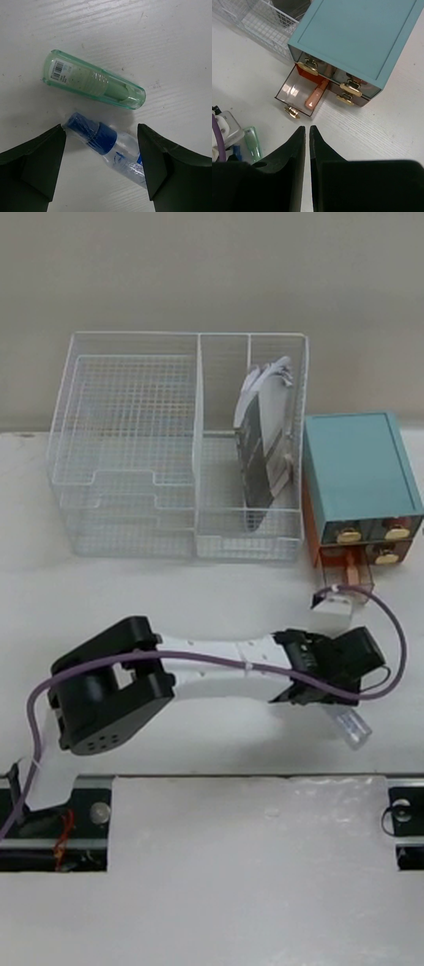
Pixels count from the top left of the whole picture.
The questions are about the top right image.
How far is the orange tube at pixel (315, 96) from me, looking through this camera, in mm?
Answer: About 377 mm.
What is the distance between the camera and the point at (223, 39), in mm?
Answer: Maybe 449 mm.
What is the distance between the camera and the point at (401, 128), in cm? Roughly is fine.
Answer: 40 cm.
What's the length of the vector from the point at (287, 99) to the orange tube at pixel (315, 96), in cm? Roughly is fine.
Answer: It comes to 8 cm.
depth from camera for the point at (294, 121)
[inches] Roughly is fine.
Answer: Maybe 16 in.
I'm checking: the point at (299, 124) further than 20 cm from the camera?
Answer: yes
